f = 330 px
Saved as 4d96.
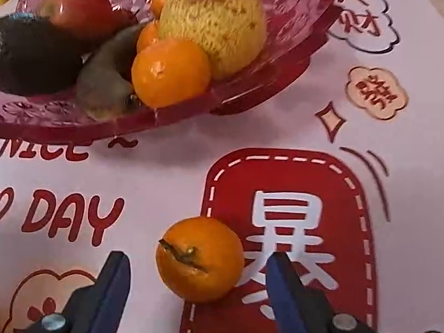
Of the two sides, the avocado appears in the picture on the left.
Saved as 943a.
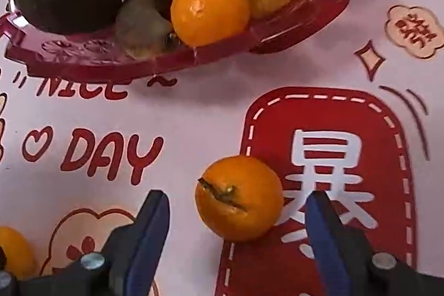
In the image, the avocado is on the left.
